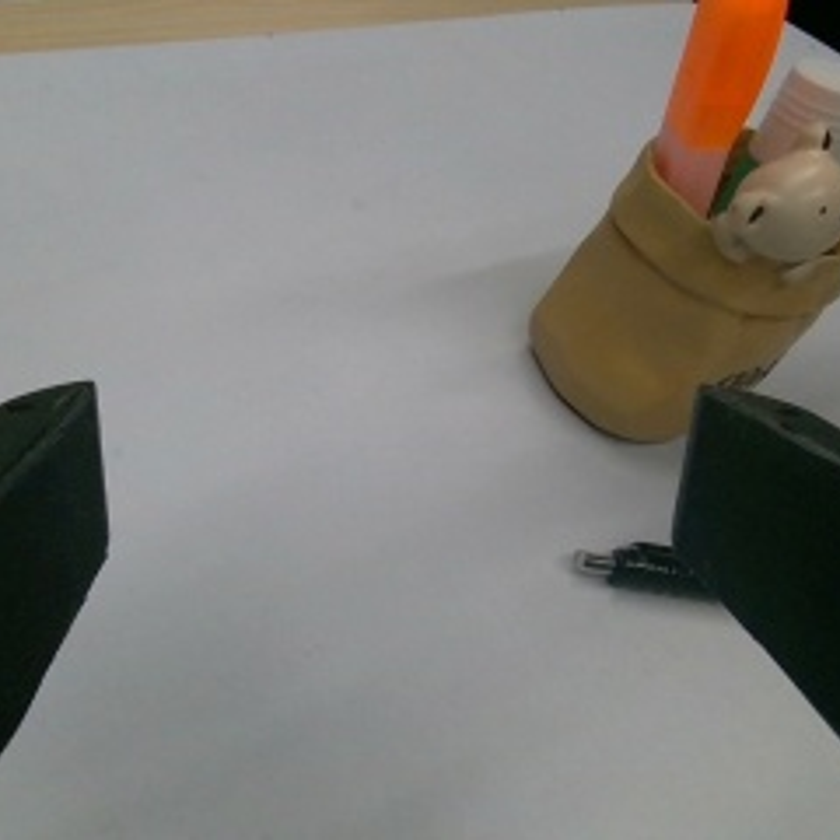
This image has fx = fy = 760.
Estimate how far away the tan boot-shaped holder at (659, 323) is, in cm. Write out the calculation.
Actual size ≈ 6.7 cm
Edges: (603, 221), (787, 349)
Size in pixels = √((787 − 603)² + (349 − 221)²) = 224 px
Depth = focal length × actual size ÷ size in pixels = 760 × 6.7 ÷ 224 = 22.7 cm
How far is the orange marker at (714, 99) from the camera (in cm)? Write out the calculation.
Actual size ≈ 1.9 cm
Edges: (675, 88), (749, 110)
Size in pixels = √((749 − 675)² + (110 − 88)²) = 77 px
Depth = focal length × actual size ÷ size in pixels = 760 × 1.9 ÷ 77 = 18.8 cm
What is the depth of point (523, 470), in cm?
23.9
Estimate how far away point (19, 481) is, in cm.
7.7
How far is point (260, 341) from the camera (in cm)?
25.5
